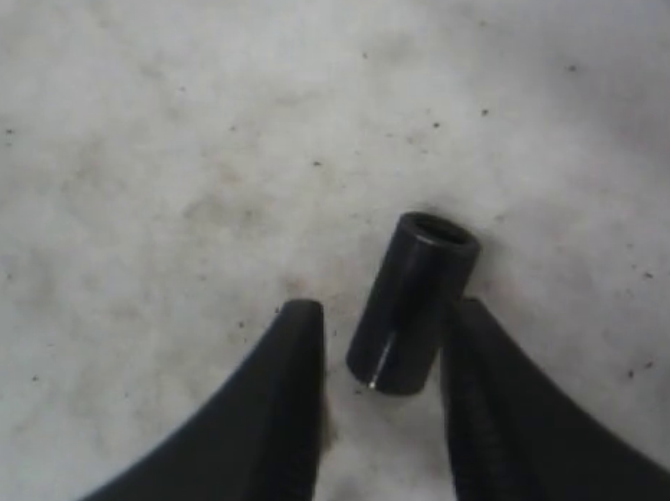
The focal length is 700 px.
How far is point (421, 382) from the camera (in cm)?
14.5
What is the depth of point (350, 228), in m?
0.153
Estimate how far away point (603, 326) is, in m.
0.152
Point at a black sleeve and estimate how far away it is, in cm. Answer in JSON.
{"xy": [414, 295], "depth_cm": 13.9}
